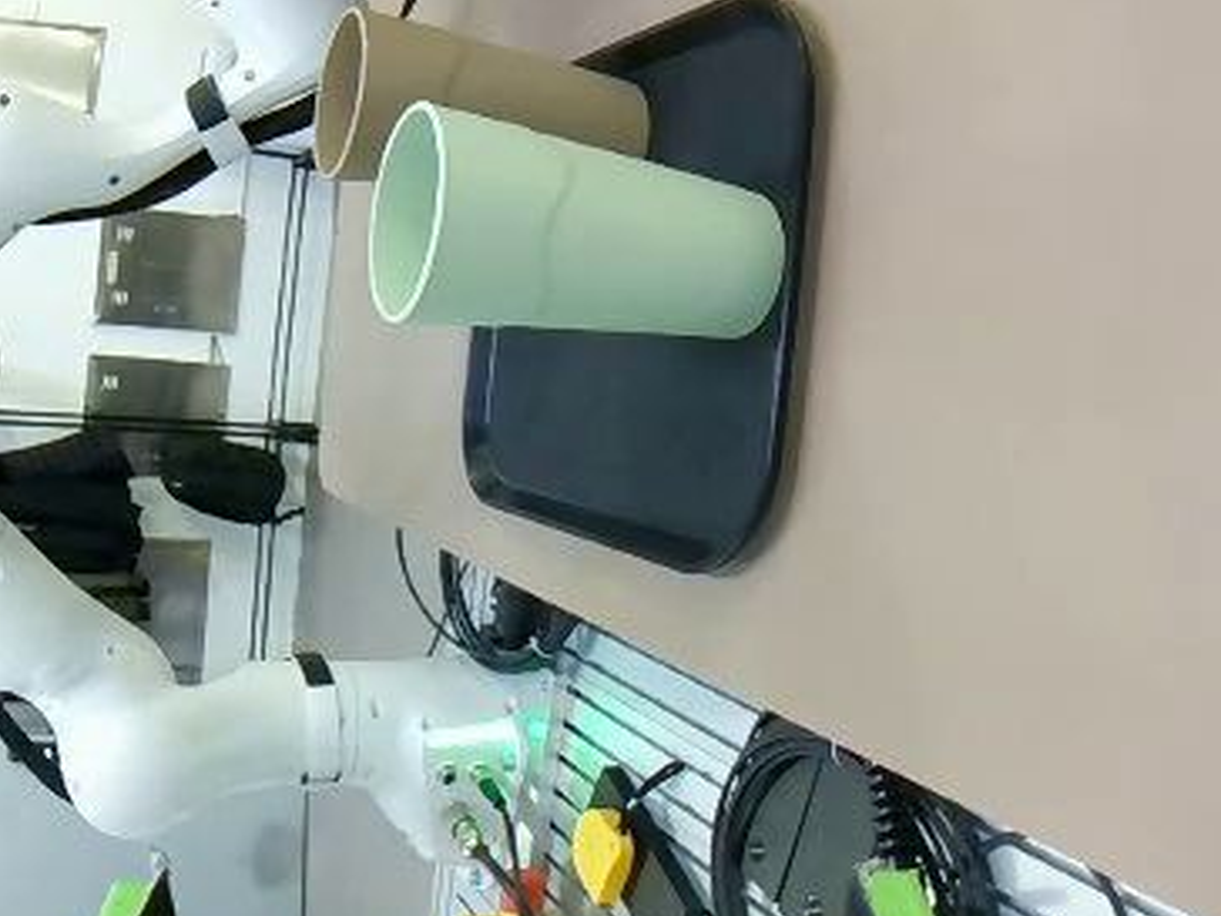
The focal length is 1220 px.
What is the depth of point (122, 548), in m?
4.040
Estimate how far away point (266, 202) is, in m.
4.325
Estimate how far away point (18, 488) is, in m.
3.836
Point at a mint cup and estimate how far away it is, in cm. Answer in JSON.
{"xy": [511, 226], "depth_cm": 43.5}
